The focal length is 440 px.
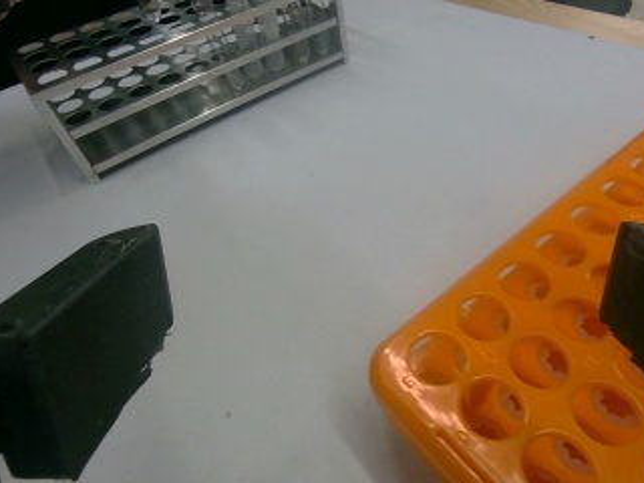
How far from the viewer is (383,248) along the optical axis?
0.24 meters

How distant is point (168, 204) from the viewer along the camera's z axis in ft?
1.00

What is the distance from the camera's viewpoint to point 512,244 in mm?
167

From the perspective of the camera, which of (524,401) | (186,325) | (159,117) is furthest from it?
(159,117)

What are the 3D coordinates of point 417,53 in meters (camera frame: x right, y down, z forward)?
(0.089, -0.174, 0.397)

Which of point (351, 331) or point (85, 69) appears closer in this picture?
point (351, 331)

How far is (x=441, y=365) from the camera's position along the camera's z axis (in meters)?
0.14

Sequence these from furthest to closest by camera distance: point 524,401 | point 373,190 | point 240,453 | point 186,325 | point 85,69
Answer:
point 85,69, point 373,190, point 186,325, point 240,453, point 524,401

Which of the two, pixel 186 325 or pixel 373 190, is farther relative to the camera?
pixel 373 190

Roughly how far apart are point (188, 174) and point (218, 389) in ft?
0.58

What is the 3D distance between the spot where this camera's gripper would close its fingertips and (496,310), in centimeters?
6.2

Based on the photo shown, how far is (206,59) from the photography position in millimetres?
350

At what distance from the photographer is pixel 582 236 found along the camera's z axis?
6.38 inches

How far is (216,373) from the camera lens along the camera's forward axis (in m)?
0.21

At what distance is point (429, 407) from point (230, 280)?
0.15m

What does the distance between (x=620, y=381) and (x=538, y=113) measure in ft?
0.77

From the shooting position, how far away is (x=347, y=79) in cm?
38.3

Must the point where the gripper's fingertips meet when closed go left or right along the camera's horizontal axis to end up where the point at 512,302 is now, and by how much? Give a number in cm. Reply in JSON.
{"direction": "right", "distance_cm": 4.9}

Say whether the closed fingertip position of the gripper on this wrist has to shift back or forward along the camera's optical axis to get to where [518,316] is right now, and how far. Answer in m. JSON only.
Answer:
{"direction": "forward", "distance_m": 0.033}

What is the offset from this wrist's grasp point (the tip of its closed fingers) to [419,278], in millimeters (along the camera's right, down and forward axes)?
(34, 13, 113)

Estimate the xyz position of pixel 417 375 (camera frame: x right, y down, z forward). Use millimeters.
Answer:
(31, 43, 138)

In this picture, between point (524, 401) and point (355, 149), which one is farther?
point (355, 149)

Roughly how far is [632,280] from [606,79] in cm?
32.5

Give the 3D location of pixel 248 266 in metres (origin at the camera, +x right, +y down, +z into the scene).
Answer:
(-0.041, 0.014, 0.252)

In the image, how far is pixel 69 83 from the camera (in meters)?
0.29

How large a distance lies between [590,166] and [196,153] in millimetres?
275

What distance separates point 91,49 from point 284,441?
0.30 meters
